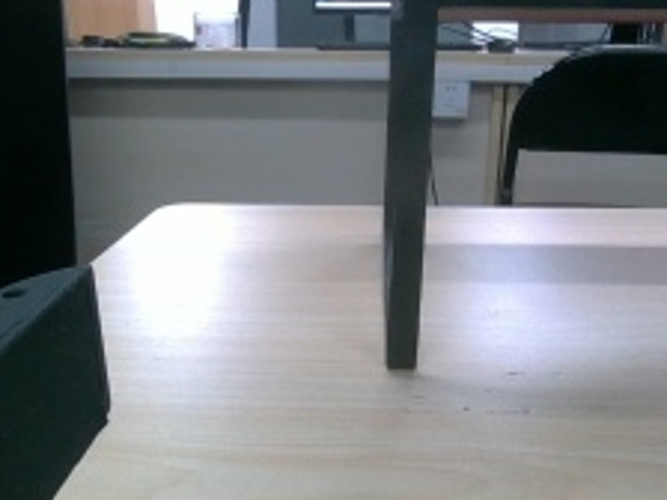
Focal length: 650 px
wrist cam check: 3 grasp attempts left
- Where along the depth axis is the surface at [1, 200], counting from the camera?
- Approximately 47.0 in.
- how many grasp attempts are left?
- 3 grasp attempts
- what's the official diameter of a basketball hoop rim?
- 18 inches (about 46 cm)
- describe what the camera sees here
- A pale table in an office-like room with a dark upright bar in the middle, dark parts at the left edge, and a chair and a long counter in the background.
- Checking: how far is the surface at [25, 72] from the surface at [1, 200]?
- Somewhere around 9.3 in.
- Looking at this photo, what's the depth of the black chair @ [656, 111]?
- It's roughly 37.1 in from the lens.
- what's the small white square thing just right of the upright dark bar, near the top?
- It's a wall power socket.
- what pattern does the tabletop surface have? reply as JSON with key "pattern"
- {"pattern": "light wood grain"}
